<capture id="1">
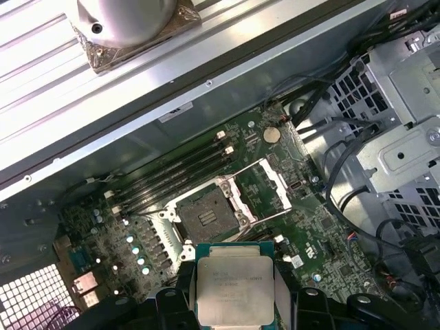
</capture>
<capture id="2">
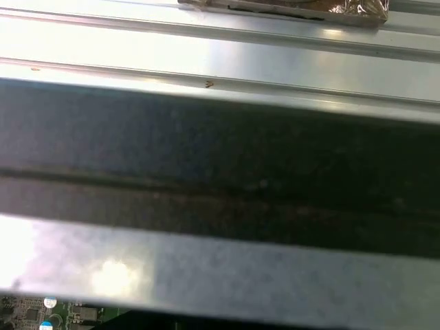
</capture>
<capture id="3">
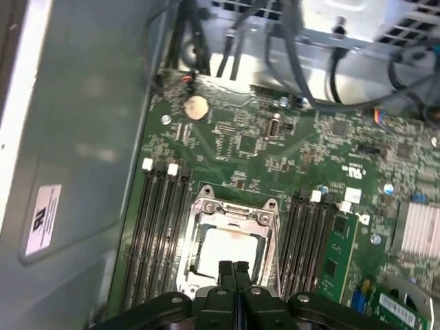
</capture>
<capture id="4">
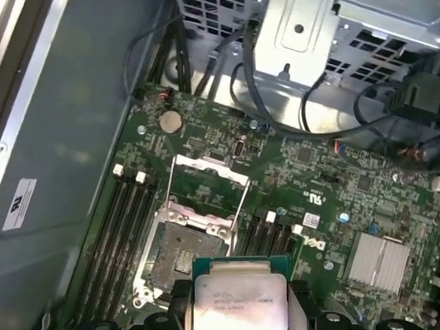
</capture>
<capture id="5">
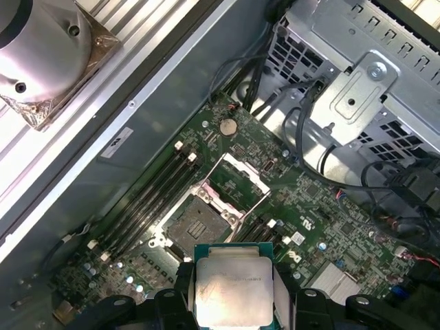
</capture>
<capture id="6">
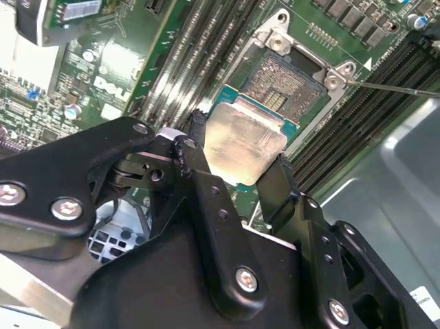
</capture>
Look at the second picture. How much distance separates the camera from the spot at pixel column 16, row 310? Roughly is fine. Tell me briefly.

6 inches from the camera.

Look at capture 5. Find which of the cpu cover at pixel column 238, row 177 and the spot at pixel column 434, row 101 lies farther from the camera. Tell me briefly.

The cpu cover at pixel column 238, row 177, by depth.

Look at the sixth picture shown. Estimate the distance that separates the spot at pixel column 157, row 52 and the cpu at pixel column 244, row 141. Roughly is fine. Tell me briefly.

roughly 3 inches

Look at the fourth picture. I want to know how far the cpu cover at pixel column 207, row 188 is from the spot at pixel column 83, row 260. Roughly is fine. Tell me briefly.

That's roughly 5 inches.

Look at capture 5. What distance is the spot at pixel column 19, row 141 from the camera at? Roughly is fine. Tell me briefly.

Its depth is about 14 inches.

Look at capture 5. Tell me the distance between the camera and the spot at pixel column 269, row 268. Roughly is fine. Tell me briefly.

Roughly 6 inches from the viewpoint.

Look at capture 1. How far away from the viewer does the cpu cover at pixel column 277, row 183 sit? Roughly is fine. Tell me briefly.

It's about 11 inches away.

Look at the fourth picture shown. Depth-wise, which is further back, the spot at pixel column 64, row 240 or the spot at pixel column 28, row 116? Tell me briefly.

Probably the spot at pixel column 64, row 240.

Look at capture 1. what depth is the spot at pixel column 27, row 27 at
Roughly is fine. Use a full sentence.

The spot at pixel column 27, row 27 sits about 15 inches away.

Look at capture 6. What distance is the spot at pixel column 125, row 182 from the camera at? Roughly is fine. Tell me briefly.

About 4 inches from the camera.

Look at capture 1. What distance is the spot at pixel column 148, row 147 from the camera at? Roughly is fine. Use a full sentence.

The camera is 11 inches from the spot at pixel column 148, row 147.

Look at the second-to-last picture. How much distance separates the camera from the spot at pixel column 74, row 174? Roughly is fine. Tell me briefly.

7 inches or so.

